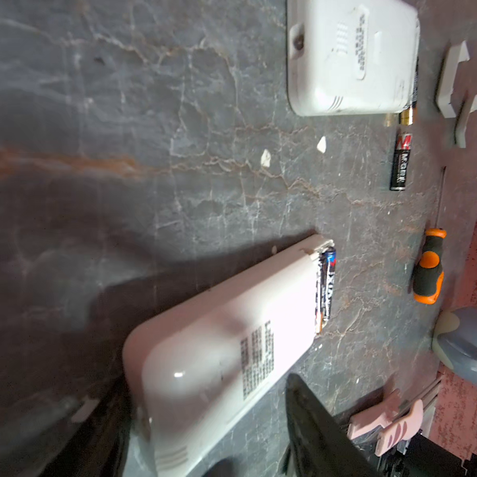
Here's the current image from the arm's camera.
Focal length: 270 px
I need the distance from the fingertips to the batteries at (324, 289).
=> 86 mm
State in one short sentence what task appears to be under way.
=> Batteries seem to be getting put into or taken out of white plastic devices.
Say how far the tool tip is from the white remote control at (222, 338).
=> 19 mm
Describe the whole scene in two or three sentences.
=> A dark grey, veined surface holds two white plastic devices with printed labels and batteries visible at their ends. A loose battery, an orange and black screwdriver, small white plastic pieces and a pink-handled tool lie towards the right side. Dark gripper fingers reach in from the bottom, on either side of the nearer device.
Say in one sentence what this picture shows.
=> Two white plastic devices with batteries at their ends lie on a dark marbled surface, along with a loose battery, a screwdriver and other items.
